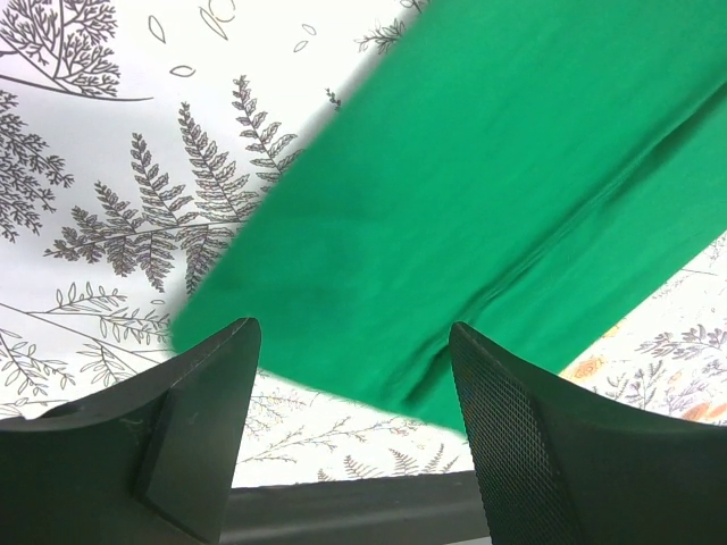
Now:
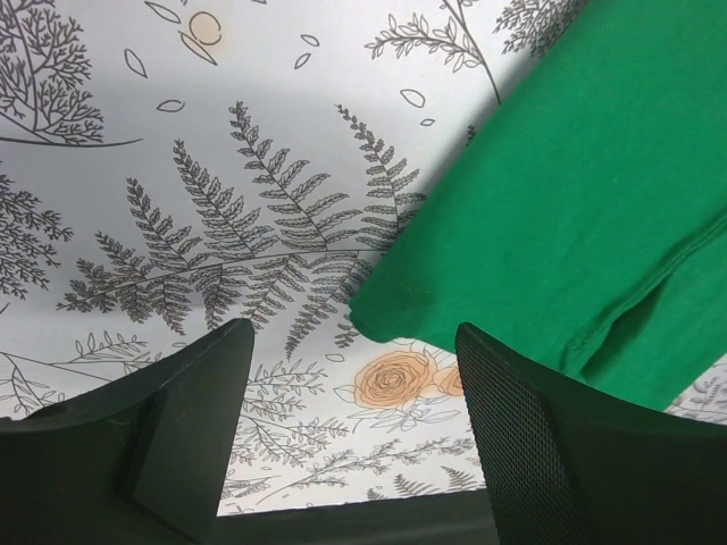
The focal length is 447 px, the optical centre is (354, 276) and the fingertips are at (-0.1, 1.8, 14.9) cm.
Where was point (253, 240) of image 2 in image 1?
[240, 203]
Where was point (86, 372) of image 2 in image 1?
[62, 325]
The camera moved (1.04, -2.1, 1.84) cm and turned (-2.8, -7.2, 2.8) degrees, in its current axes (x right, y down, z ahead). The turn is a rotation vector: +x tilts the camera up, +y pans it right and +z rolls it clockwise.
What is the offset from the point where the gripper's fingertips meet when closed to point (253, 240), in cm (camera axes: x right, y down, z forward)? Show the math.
Same point in image 1: (240, 203)
Lens distortion: small
Corrected for the turn = (240, 203) rotated by (2.8, 7.2, -2.8) degrees = (294, 187)
Shift in y = 187 − 240 = -53 px
Pixels from centre = 187 − 276 = -89 px
Depth = (focal length × move down − pixels from centre × move ahead) ÷ shift = (447 × (-2.1) − (-89) × 1.84) ÷ (-53) = (-938.7 − (-163.76)) ÷ (-53) = -774.94 ÷ (-53) = 14.6 cm
Right of the camera = (x − centre x) × depth ÷ focal length = (253 − 354) × 14.6 ÷ 447 = -3.3 cm
Down from the camera = (y − centre y) × depth ÷ focal length = (240 − 276) × 14.6 ÷ 447 = -1.2 cm
From the fingertips = (right, down, depth) − fingertips = (-3.3, -1.2, 14.6) − (-0.1, 1.8, 14.9) = (-3.2, -3.0, -0.3) cm
Between the fingers? no
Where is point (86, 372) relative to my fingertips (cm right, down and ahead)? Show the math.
Same point in image 1: (62, 325)
Lens distortion: small
Corrected for the turn = (62, 325) rotated by (2.8, 7.2, -2.8) degrees = (139, 312)
Shift in y = 312 − 372 = -60 px
Pixels from centre = 312 − 276 = 36 px
Depth = (focal length × move down − pixels from centre × move ahead) ÷ shift = (447 × (-2.1) − 36 × 1.84) ÷ (-60) = (-938.7 − 66.24) ÷ (-60) = -1004.94 ÷ (-60) = 16.7 cm
Right of the camera ≈ -10.1 cm
Down from the camera ≈ 3.7 cm
From the fingertips = (right, down, depth) − fingertips = (-10.1, 3.7, 16.7) − (-0.1, 1.8, 14.9) = (-10.0, 1.9, 1.8) cm
Between the fingers? no
